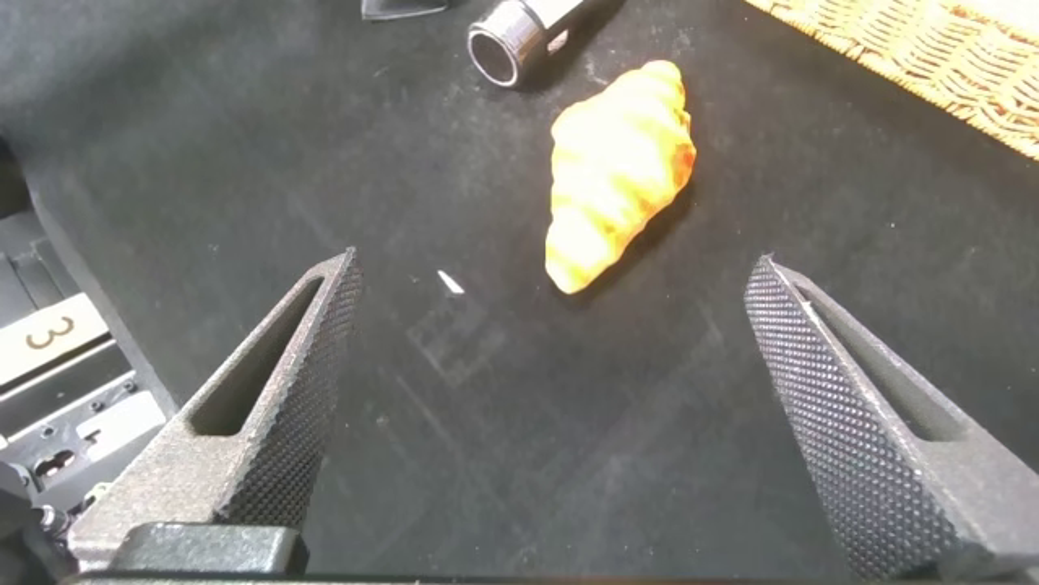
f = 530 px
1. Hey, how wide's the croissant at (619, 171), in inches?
Roughly 3.3 in
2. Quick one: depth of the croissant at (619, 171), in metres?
Roughly 0.288 m
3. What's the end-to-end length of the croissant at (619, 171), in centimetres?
Roughly 12.4 cm
